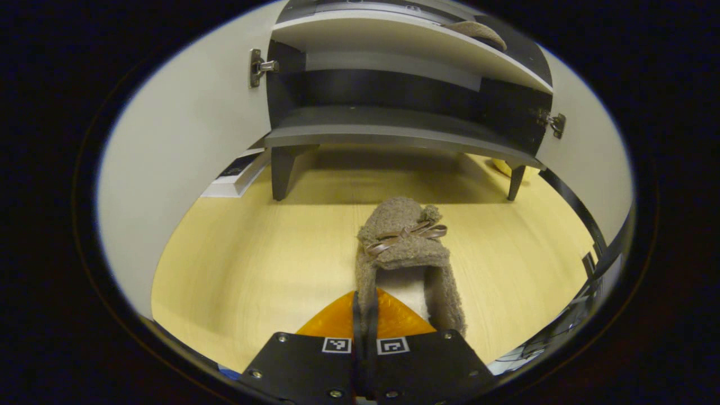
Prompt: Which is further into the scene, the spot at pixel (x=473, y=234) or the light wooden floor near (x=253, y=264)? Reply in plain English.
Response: The farther one is the spot at pixel (x=473, y=234).

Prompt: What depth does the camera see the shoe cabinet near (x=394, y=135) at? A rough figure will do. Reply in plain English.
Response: I'd say 18 centimeters.

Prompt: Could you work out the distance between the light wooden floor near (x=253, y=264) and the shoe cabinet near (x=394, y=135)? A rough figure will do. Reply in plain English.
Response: I'd say 24 centimeters.

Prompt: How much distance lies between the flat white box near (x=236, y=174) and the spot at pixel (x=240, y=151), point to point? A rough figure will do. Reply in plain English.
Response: It's about 18 centimeters.

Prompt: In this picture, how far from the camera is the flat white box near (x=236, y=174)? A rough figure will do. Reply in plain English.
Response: 28 centimeters or so.

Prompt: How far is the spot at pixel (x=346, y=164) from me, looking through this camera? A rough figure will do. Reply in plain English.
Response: Estimated at 36 centimeters.

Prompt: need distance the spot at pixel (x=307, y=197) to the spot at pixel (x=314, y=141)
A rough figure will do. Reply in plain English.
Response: I'd say 12 centimeters.

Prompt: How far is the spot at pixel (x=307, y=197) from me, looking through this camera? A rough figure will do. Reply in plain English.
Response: Around 28 centimeters.

